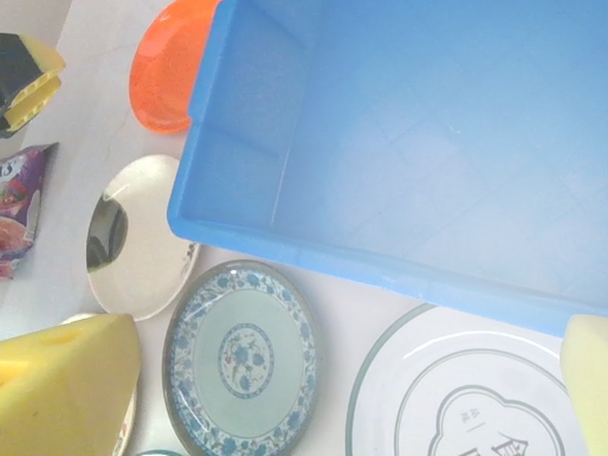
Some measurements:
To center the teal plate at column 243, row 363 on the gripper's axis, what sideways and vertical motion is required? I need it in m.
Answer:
left by 0.081 meters; down by 0.219 meters
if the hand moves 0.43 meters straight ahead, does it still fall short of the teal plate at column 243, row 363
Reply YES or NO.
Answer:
NO
